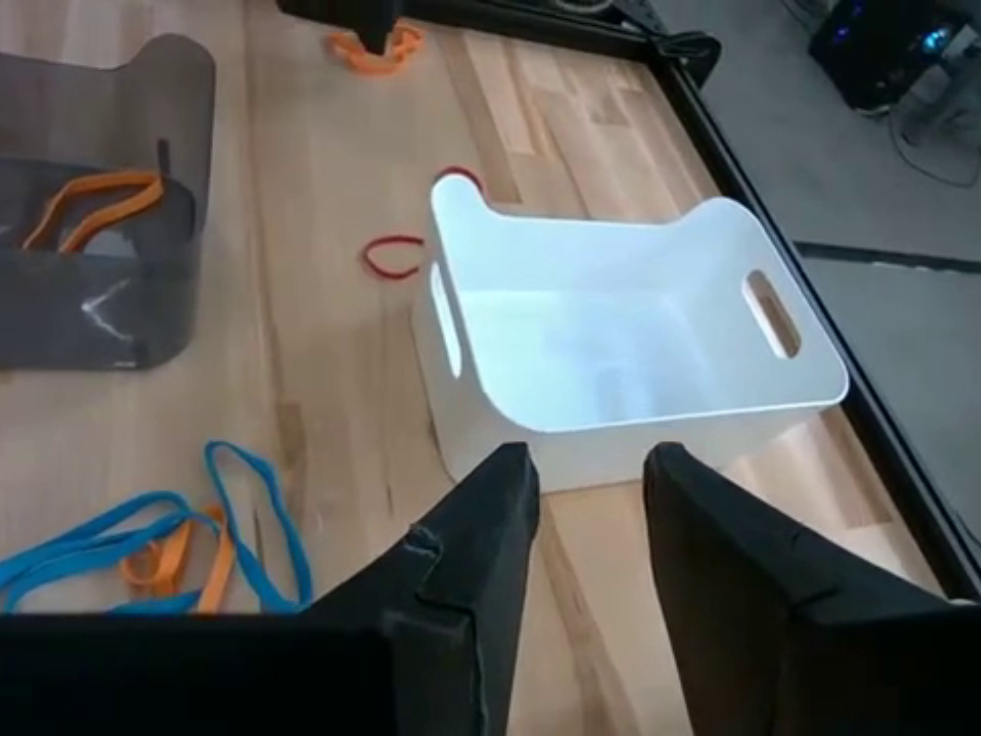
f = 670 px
The left/right displacement of the dark smoky translucent plastic basket at [5, 123] relative to the tool tip is 26.7 cm left.
The straight-line distance between the gripper tips and the white basket at [595, 350] is 27.9 cm.
The fingertips would draw even with the dark smoky translucent plastic basket at [5, 123] after a forward move of 24.1 cm.
In the wrist camera frame, the gripper points at the dark smoky translucent plastic basket at [5, 123] by going up.
